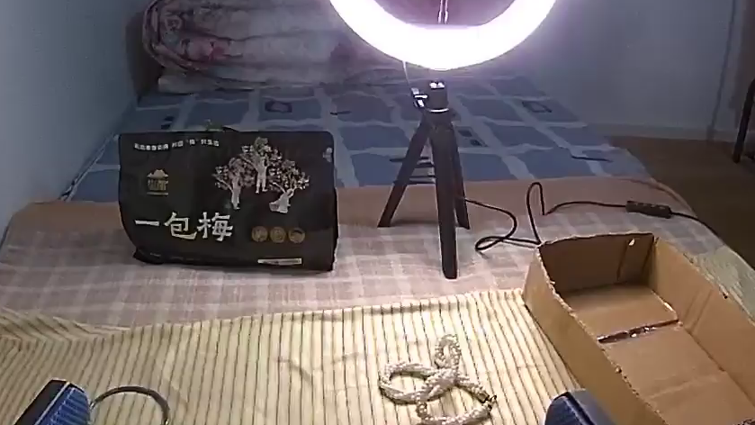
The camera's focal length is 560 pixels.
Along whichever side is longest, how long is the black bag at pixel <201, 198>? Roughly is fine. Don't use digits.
nine inches

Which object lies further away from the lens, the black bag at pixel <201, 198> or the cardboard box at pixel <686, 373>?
the black bag

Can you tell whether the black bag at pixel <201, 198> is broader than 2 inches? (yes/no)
yes

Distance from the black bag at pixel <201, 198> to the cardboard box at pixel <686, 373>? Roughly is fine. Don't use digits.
twenty inches

